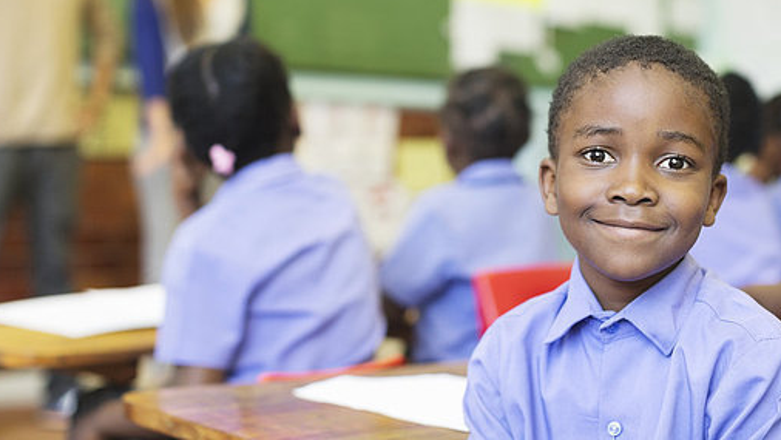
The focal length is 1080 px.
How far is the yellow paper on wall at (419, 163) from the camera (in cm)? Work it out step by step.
Edge pixels: (394, 175), (453, 175)
Real size ≈ 30.3 cm
Size in the image = 453 - 394 = 59 px
Depth = focal length × real size / size in the image = 1080 × 30.3 / 59 = 554.6 cm
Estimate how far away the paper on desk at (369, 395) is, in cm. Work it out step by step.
Edge pixels: (293, 393), (466, 425)
Real size ≈ 24.0 cm
Size in the image = √((466 - 293)² + (425 - 393)²) = 176 px
Depth = focal length × real size / size in the image = 1080 × 24.0 / 176 = 147.3 cm
